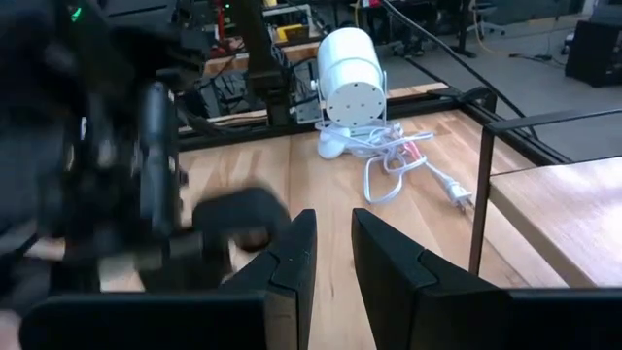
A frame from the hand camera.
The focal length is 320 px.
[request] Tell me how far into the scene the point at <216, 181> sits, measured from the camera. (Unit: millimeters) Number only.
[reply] 536
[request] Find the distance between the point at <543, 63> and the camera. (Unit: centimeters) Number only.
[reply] 333.1
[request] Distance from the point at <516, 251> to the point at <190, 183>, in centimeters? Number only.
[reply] 47.2
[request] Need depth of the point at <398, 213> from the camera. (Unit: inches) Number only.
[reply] 15.6
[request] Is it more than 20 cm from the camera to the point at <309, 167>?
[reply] Yes
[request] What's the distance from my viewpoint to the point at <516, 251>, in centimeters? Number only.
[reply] 31.9
